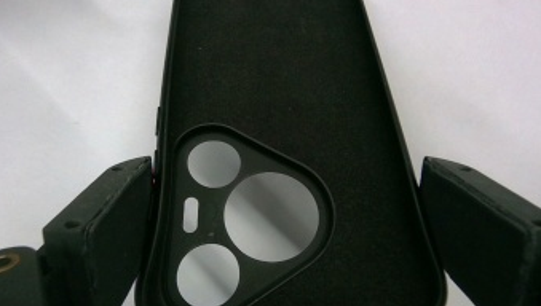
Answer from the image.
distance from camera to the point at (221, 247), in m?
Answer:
About 0.119 meters from the camera.
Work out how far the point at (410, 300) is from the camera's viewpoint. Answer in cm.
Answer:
Close to 8.6 centimeters.
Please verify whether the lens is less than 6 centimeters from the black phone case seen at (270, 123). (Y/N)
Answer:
N
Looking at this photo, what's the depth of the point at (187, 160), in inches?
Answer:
Somewhere near 3.9 inches.
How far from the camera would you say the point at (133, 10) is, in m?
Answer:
0.188 meters.
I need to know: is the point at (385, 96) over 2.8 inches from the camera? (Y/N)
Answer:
Y
